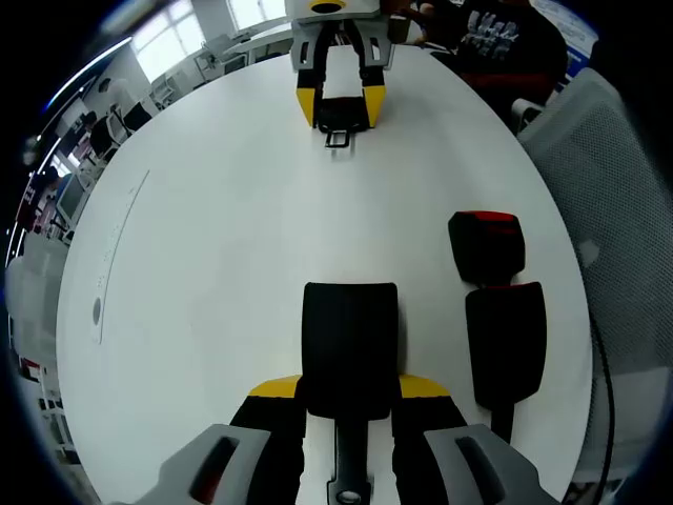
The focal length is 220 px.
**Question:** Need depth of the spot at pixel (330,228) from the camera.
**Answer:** 0.168m

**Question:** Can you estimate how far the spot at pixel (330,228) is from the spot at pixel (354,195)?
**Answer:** 0.037m

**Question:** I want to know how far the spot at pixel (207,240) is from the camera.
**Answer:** 0.176m

